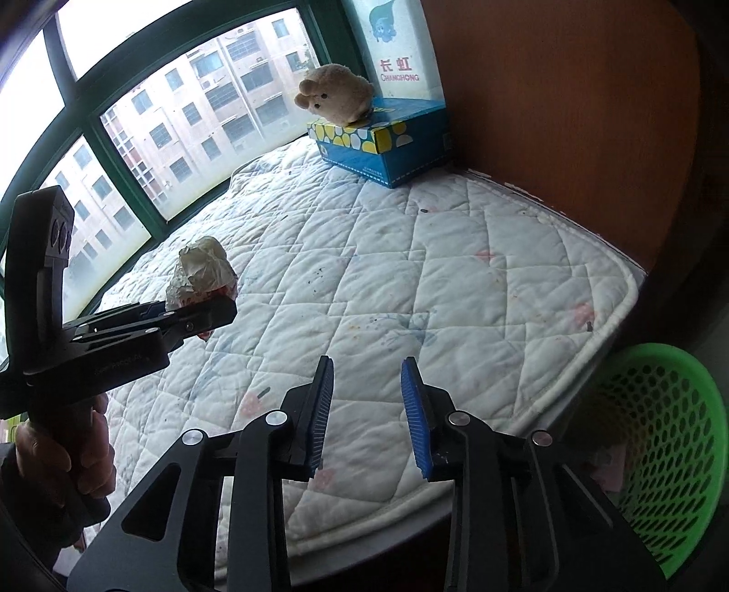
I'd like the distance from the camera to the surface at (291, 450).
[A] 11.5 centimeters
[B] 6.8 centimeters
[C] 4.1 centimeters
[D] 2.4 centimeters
[B]
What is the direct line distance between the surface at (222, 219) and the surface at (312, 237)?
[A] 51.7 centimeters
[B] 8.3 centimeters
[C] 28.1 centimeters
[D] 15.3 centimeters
[C]
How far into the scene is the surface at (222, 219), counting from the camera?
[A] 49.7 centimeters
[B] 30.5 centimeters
[A]
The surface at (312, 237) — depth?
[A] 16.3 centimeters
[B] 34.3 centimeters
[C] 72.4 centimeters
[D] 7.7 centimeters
[B]
